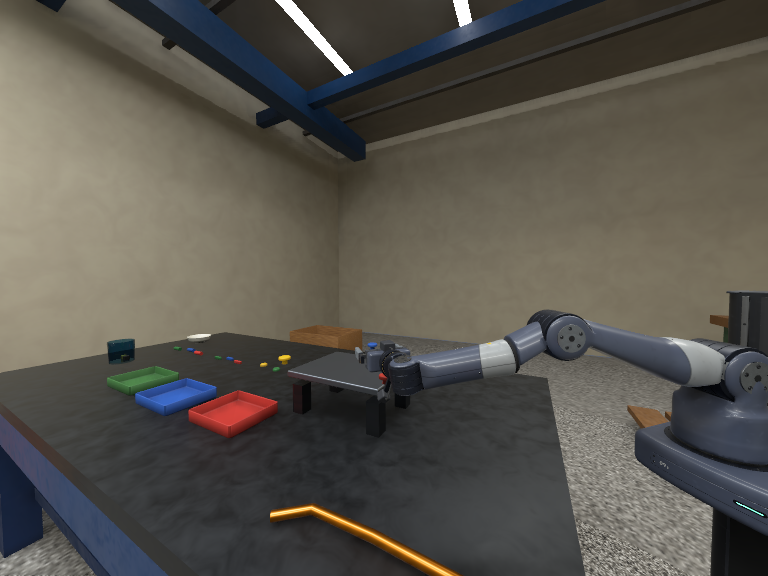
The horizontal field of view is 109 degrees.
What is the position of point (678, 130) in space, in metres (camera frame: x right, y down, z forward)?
(4.405, -2.356, 4.100)

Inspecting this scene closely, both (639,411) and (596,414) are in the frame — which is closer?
(639,411)

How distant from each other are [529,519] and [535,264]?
5.22 meters

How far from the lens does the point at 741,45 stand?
3.78 metres

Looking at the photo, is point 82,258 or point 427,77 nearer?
point 82,258

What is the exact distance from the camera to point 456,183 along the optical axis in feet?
18.49

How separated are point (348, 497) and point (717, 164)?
629.6cm

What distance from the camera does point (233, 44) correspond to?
3257 millimetres

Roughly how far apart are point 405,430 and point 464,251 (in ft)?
16.92

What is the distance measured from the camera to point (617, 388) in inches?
129.04

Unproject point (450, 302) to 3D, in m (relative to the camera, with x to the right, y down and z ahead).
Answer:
(1.401, 0.306, 5.776)

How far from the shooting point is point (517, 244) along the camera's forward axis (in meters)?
5.15

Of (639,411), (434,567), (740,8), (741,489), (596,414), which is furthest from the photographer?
(740,8)

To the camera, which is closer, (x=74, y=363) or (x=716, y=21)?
(x=74, y=363)

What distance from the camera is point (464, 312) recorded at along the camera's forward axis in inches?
222.37

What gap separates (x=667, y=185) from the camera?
4.17 meters

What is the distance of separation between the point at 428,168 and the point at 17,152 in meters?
5.68

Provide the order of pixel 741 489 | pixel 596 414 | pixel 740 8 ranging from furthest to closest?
pixel 740 8 → pixel 596 414 → pixel 741 489

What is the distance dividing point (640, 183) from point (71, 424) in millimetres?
6454

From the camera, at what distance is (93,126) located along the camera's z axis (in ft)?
10.08

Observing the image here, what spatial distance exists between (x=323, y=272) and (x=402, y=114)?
3731 mm

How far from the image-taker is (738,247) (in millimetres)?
3860

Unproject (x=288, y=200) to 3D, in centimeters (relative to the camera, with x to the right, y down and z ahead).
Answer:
(-194.4, -178.1, 557.8)
